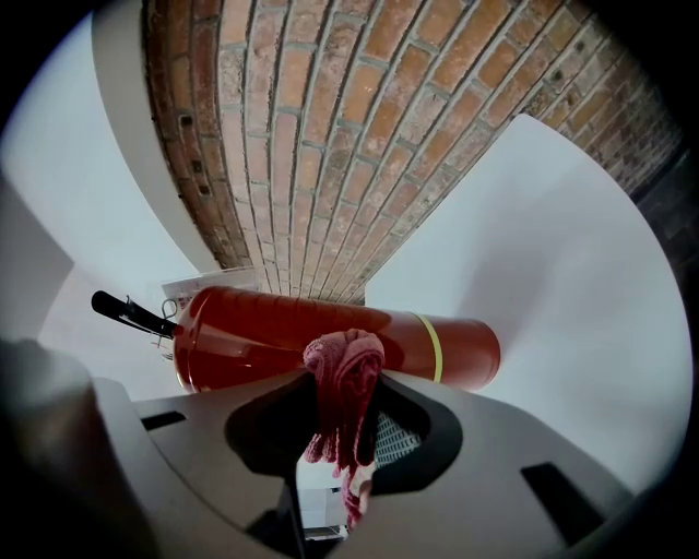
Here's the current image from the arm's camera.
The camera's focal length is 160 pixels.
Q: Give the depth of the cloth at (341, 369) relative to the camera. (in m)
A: 0.083 metres
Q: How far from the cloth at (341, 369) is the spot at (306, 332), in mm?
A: 65 millimetres
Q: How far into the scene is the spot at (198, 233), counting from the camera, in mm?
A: 436 millimetres
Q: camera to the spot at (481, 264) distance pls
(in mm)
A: 254 millimetres
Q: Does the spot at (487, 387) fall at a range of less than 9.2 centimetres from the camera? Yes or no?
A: No
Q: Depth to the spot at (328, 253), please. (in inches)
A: 24.0 inches
